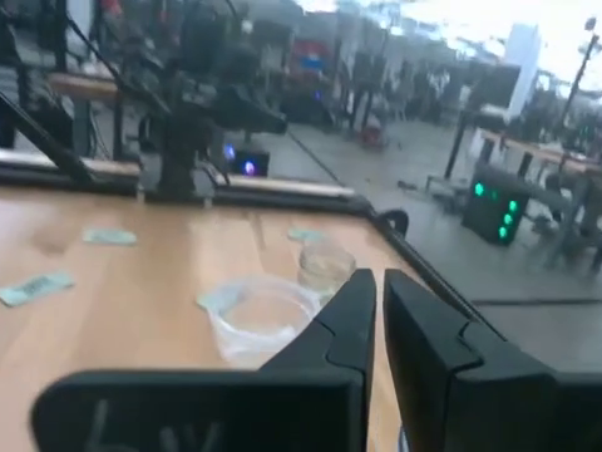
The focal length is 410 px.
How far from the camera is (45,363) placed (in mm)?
350

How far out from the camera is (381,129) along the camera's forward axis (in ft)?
14.841

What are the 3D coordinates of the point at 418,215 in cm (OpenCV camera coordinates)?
(110.4, -10.1, 373.4)

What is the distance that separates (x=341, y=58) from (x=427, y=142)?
4.229ft

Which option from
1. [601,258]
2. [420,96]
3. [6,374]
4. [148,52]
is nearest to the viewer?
[6,374]

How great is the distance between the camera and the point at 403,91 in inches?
171.25

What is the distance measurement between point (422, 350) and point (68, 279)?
47.7cm

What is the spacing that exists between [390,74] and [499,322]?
3.044 m

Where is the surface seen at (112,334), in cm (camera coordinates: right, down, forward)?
(-17.3, 10.0, 39.3)

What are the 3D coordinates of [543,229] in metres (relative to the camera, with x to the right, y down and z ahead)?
(2.089, 0.026, 3.311)

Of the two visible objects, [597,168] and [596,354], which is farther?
[597,168]

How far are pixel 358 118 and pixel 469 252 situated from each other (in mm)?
2129

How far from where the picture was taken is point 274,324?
1.432 ft

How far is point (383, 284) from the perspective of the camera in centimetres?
57.2

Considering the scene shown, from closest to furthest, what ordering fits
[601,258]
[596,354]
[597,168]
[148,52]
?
1. [148,52]
2. [596,354]
3. [597,168]
4. [601,258]

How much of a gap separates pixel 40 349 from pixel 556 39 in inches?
171.11

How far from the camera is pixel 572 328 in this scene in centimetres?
225.8

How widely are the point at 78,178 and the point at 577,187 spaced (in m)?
3.315

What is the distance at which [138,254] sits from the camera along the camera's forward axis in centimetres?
53.9

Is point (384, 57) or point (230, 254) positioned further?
point (384, 57)

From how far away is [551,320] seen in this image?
2.297m

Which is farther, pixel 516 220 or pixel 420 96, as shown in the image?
pixel 420 96

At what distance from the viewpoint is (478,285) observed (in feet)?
8.487
